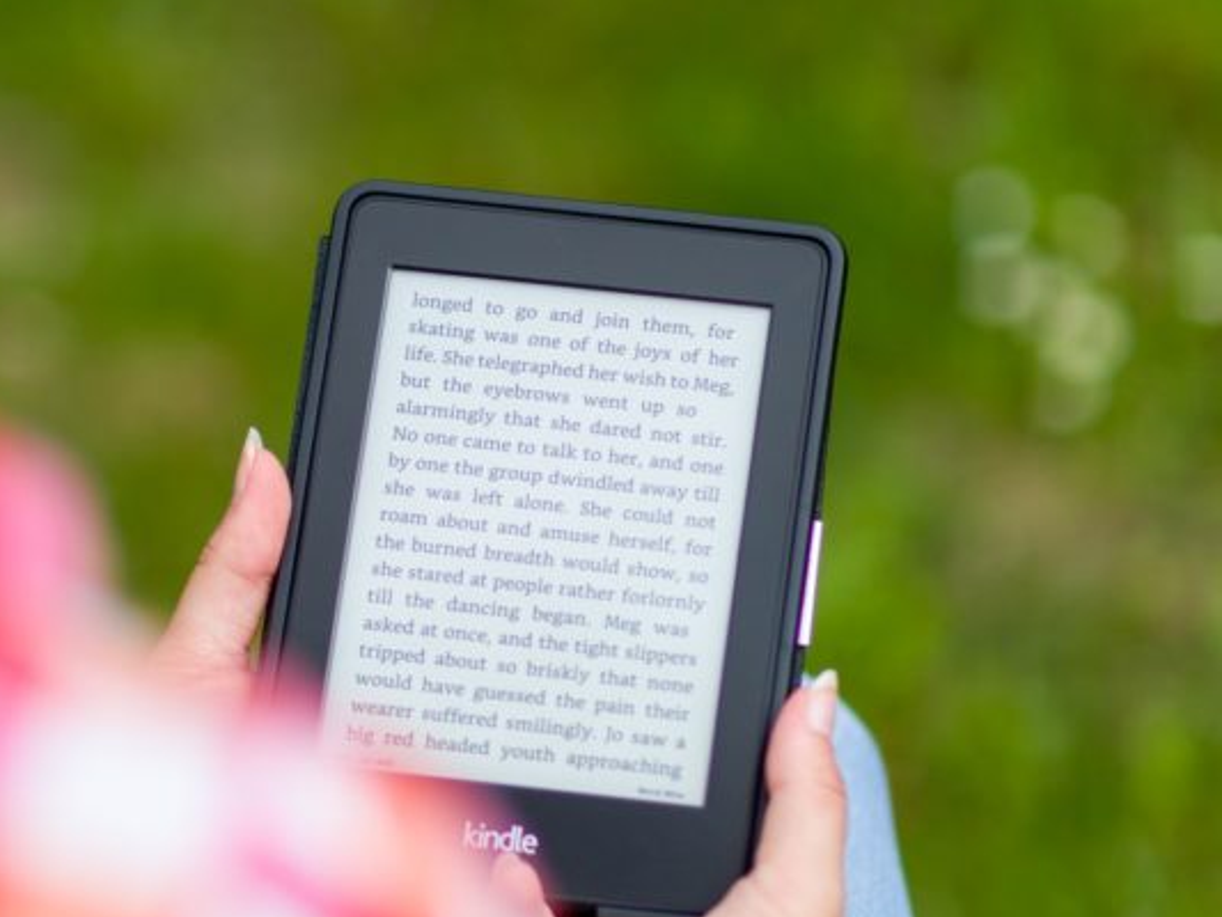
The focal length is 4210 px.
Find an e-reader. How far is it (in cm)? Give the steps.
Pixel: (560, 521)
Edges: (539, 202), (590, 915)
Apparent size = √((590 - 539)² + (915 - 202)²) = 715 px
Real size ≈ 17.4 cm
Depth = focal length × real size / apparent size = 4210 × 17.4 / 715 = 102.5 cm
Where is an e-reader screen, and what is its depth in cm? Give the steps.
Pixel: (544, 535)
Edges: (503, 782), (588, 290)
Apparent size = √((588 - 503)² + (782 - 290)²) = 499 px
Real size ≈ 12.2 cm
Depth = focal length × real size / apparent size = 4210 × 12.2 / 499 = 102.9 cm
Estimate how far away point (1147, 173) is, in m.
1.586
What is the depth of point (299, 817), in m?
0.713
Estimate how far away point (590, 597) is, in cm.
102.3
